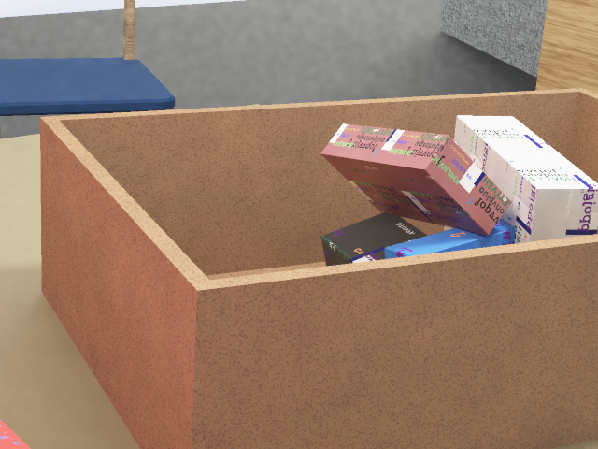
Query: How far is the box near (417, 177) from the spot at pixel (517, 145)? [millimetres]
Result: 140 millimeters
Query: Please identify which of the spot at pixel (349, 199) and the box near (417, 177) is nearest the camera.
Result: the box near (417, 177)
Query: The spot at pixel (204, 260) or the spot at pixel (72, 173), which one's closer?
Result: the spot at pixel (72, 173)
